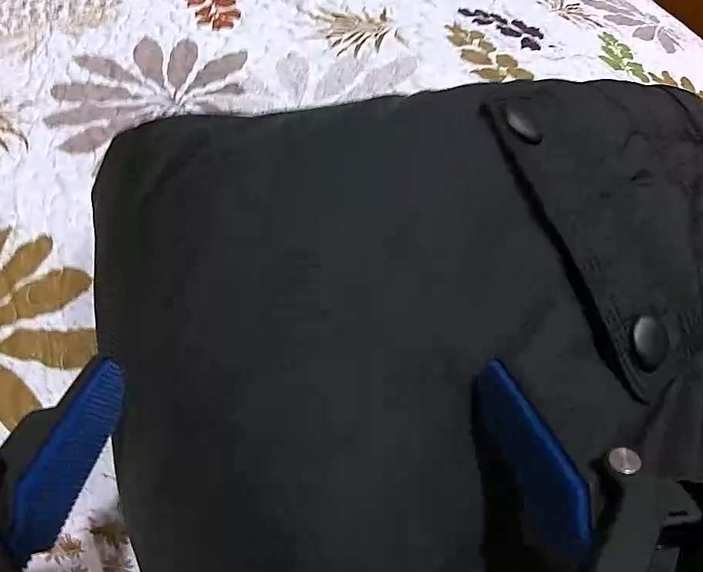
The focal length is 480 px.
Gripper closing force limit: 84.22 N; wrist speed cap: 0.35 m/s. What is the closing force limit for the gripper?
84.22 N
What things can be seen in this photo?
A folded piece of dark fabric with snap buttons, a patterned cloth under it, and two gripper fingers.
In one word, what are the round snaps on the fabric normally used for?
Fastening
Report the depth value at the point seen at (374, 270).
13.6 cm
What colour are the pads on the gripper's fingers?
Blue
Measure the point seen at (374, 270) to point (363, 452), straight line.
5.1 cm
